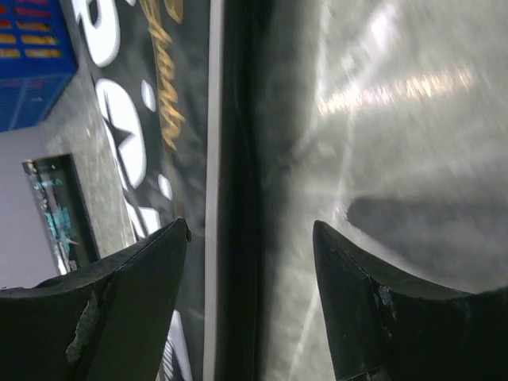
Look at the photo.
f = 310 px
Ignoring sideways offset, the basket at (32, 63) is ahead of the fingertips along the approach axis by 25 cm.
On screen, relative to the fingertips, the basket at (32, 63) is higher.
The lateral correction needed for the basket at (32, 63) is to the left.
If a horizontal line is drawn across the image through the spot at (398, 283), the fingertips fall above it.
